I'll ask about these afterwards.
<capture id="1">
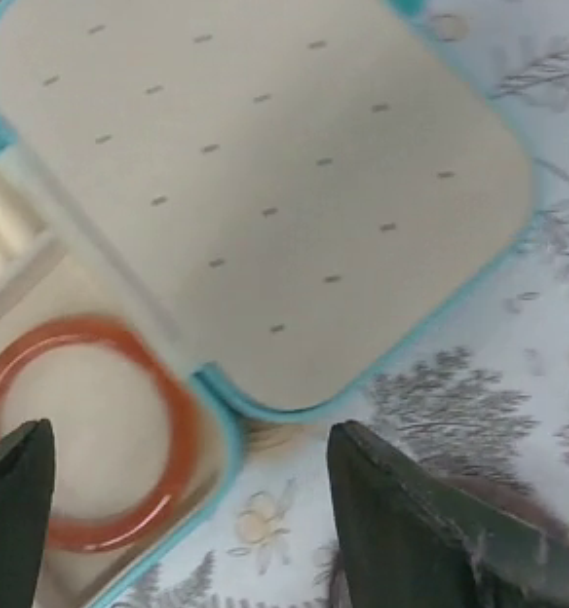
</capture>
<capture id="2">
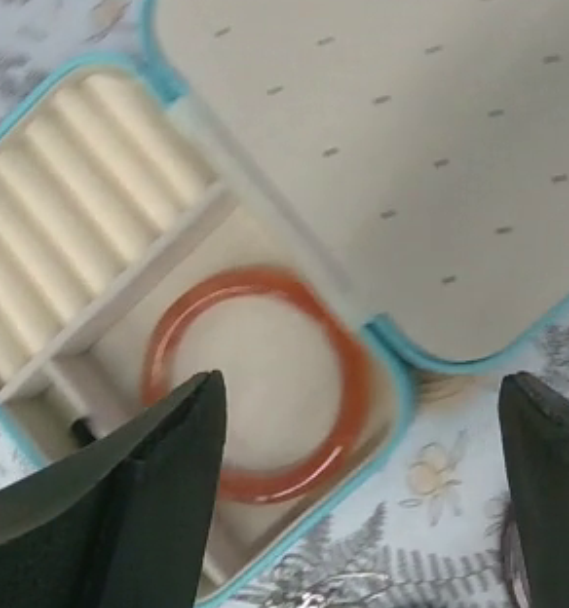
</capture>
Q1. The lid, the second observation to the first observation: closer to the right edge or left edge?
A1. left edge

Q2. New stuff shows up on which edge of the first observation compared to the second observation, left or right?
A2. right

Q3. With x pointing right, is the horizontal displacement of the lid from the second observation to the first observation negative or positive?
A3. negative

